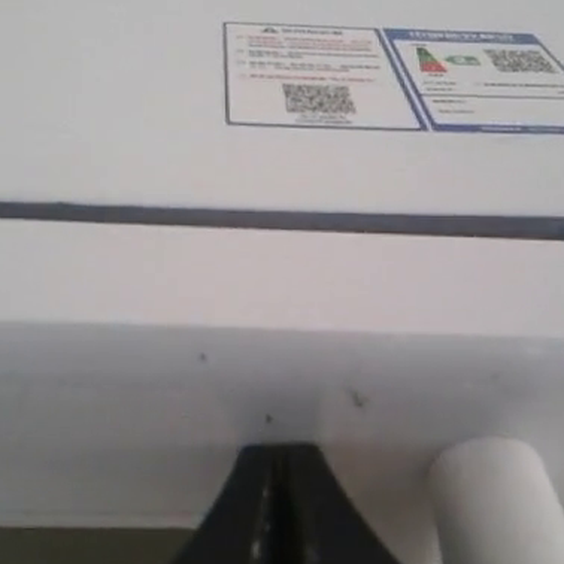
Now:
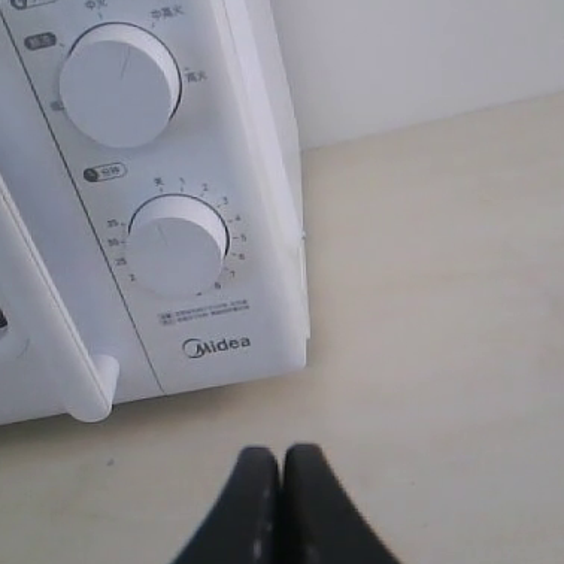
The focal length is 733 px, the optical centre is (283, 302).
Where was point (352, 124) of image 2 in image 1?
hidden
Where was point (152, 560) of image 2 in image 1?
out of view
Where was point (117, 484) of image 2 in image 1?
out of view
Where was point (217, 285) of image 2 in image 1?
out of view
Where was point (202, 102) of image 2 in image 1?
out of view
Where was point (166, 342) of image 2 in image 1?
out of view
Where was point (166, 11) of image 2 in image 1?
out of view
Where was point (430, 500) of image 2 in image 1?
out of view
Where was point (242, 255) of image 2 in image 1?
out of view
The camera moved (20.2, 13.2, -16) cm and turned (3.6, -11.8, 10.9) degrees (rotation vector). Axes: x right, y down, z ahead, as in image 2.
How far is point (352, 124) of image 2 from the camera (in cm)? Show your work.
In image 1: hidden, so can't triangulate
Depth ≈ 66.6 cm
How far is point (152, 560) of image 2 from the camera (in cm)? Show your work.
In image 1: out of view, so can't triangulate
Depth ≈ 34.7 cm
